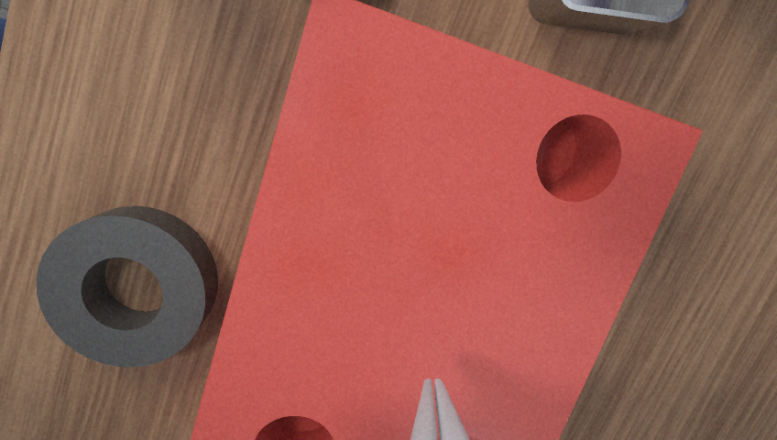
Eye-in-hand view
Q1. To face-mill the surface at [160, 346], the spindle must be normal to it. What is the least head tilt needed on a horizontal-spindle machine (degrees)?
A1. 90°.

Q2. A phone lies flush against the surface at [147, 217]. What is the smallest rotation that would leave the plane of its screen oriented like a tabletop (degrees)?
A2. 89°.

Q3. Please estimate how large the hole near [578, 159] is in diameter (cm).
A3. 3.2 centimeters.

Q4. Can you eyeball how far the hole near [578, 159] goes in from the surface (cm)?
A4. 3.7 centimeters.

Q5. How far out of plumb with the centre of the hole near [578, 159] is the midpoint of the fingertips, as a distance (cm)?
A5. 9.0 centimeters.

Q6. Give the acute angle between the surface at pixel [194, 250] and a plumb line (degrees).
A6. 0°.

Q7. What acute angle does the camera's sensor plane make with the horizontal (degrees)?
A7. 14°.

